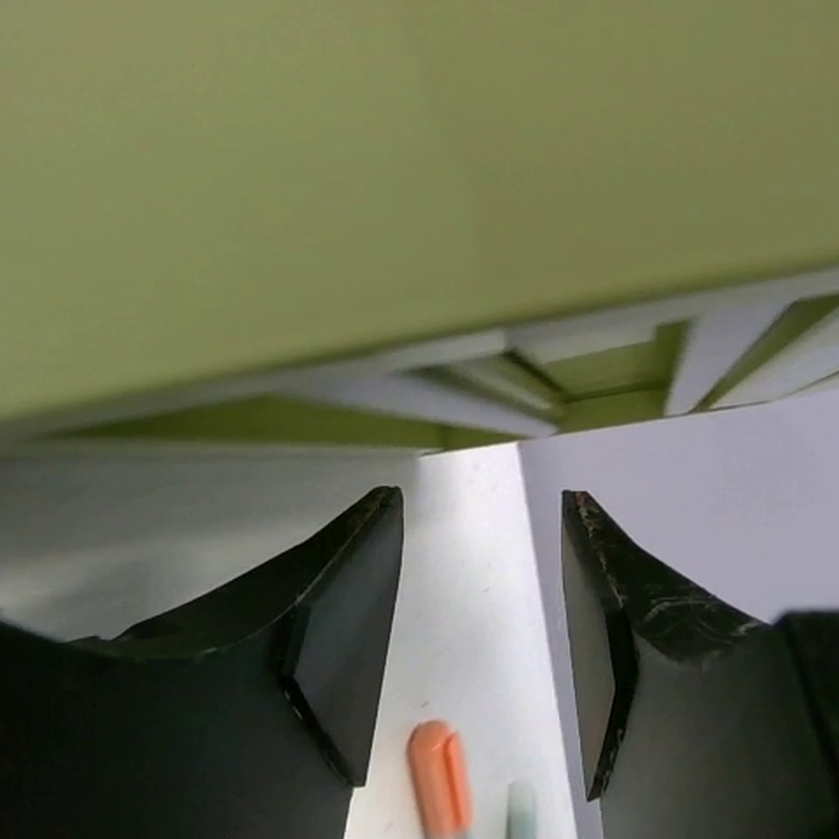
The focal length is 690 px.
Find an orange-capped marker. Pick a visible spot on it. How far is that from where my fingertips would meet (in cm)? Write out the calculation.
Where the fingertips would meet: pixel (479, 503), depth ≈ 14.9 cm
Orange-capped marker: pixel (437, 764), depth ≈ 28.7 cm
Forward = object depth - fingertip depth = 28.7 - 14.9 = 13.8 cm
Right of the fingertips ≈ -2.3 cm
Down from the fingertips ≈ 12.6 cm
Total distance = √(forward² + right² + down²) = √(13.8² + (-2.3)² + 12.6²) = 18.8 cm
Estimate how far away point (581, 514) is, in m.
0.123
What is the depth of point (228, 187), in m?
0.079
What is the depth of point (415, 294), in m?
0.075
